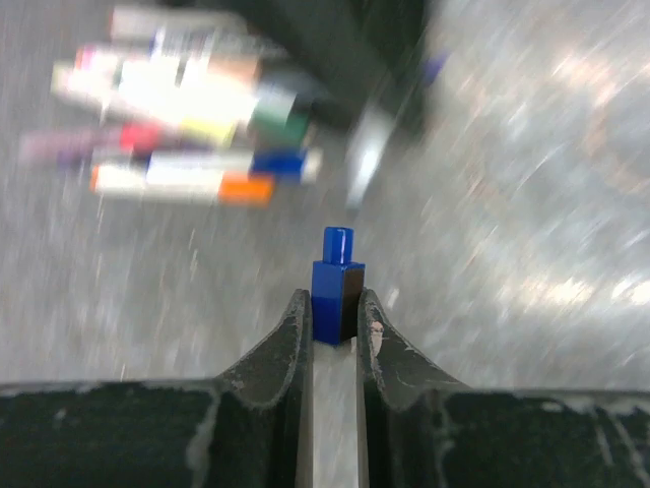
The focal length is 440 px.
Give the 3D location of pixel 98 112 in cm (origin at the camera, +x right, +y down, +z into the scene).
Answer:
(-15.1, -8.8, 29.7)

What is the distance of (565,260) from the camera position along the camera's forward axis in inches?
9.46

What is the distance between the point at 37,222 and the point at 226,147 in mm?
156

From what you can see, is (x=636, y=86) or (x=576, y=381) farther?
(x=576, y=381)

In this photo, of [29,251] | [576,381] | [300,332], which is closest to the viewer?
[300,332]

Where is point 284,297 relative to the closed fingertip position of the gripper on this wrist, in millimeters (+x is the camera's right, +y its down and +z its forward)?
(-29, 15, 131)

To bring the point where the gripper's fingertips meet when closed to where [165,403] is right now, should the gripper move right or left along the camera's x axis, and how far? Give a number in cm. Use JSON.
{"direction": "left", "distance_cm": 1.6}

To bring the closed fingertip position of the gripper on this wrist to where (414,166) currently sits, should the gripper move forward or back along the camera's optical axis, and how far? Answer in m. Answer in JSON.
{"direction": "forward", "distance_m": 0.105}

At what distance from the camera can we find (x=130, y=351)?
310mm

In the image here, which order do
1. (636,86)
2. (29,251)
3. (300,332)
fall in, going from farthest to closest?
1. (29,251)
2. (636,86)
3. (300,332)

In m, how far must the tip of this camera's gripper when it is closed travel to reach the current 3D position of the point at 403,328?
0.128

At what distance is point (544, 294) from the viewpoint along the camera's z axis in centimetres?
24.4

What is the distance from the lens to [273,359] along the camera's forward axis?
88mm

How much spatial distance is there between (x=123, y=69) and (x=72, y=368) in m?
0.212

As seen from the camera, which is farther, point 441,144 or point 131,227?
point 131,227

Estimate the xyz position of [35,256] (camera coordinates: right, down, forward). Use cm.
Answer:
(-20.8, 0.9, 32.1)

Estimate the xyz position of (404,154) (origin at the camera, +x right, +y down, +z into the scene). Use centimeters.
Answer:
(4.7, -5.3, 25.5)

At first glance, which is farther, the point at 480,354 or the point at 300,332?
the point at 480,354

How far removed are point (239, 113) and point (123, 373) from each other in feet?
0.654

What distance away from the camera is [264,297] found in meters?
0.283

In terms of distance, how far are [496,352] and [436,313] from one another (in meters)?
0.041

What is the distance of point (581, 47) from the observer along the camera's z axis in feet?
0.749

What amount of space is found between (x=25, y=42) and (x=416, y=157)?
27.7 cm

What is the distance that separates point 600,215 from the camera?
23.4 cm

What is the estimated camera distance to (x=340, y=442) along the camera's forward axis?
281 mm

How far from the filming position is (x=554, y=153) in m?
0.236

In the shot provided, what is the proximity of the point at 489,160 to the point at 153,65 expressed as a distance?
211 millimetres
